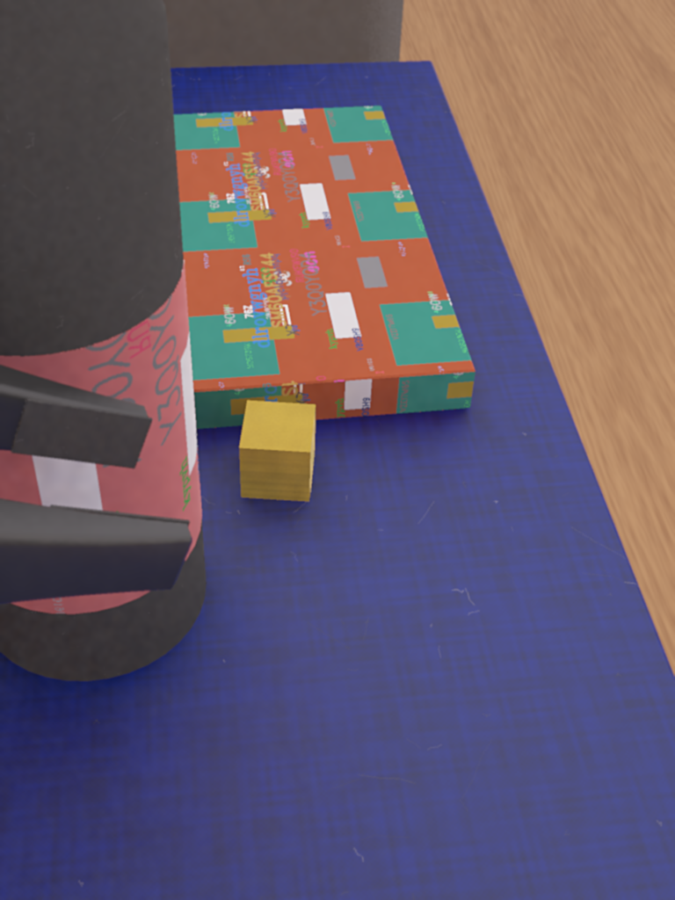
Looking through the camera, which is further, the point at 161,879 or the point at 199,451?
the point at 199,451

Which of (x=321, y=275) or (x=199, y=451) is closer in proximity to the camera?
(x=199, y=451)

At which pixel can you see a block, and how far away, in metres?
(277, 450), 0.489 metres

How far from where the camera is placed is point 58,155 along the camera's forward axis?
11.56 inches

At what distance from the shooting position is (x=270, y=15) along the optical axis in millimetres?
942

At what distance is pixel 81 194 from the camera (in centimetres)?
30.4

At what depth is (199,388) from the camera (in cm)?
52.3

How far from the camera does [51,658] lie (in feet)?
1.414

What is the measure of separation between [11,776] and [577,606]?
0.728 feet

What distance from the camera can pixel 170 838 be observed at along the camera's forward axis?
396 mm

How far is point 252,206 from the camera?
628 mm

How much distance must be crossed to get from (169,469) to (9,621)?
0.088 m

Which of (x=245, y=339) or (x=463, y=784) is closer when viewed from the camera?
(x=463, y=784)

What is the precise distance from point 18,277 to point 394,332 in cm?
26.7

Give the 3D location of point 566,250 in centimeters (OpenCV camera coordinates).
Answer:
(34.7, -30.2, 180.4)

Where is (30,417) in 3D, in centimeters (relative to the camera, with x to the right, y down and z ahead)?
(-7.9, -0.8, 30.6)

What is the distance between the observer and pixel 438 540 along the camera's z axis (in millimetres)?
495
